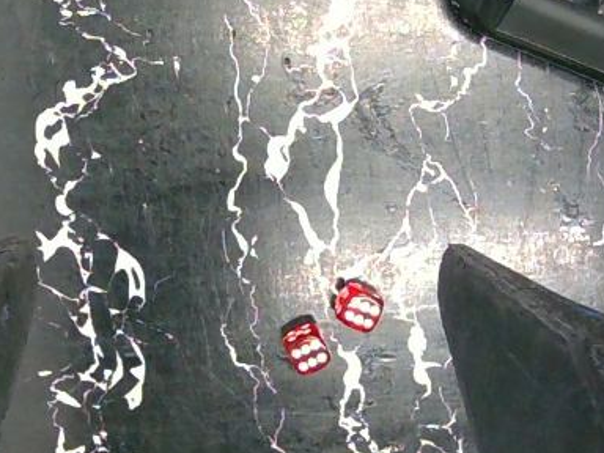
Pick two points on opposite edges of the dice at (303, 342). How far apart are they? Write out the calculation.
Physical size ≈ 2.6 cm
Edge pixels: (293, 321), (316, 370)
Size in the image = √((316 - 293)² + (370 - 321)²) = 54 px
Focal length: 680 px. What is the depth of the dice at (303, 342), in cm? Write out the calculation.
Distance from the camera = focal length · physical size / size in the image = 680 · 2.6 / 54 = 32.7 cm
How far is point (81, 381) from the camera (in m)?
0.329
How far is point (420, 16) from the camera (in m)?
0.313
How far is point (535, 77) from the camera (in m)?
0.315
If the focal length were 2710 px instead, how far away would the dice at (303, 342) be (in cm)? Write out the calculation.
Distance from the camera = focal length · physical size / size in the image = 2710 · 2.6 / 54 = 130.5 cm
